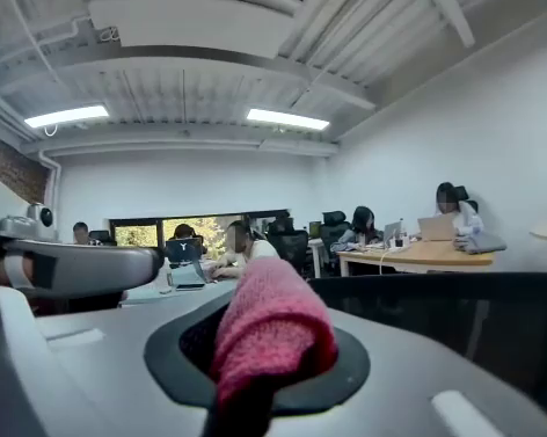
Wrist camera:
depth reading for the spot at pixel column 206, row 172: 302 centimeters
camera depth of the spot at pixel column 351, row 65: 170 centimeters
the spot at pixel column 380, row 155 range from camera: 242 centimeters
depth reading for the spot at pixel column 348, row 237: 173 centimeters
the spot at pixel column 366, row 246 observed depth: 151 centimeters
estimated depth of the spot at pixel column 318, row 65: 170 centimeters
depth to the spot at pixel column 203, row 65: 122 centimeters
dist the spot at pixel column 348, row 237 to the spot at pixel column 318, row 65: 211 centimeters
